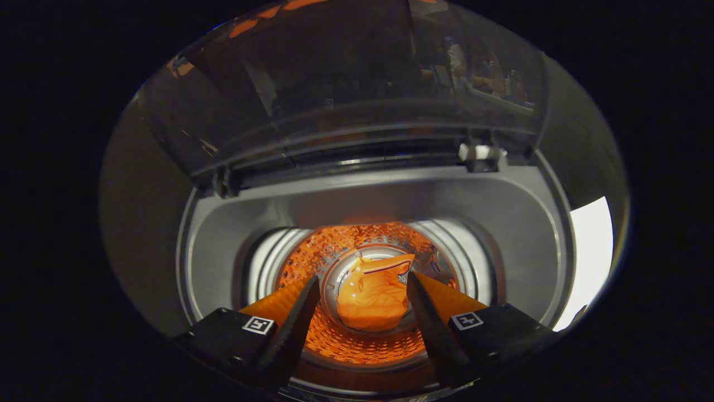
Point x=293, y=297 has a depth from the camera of 10.6 centimetres.
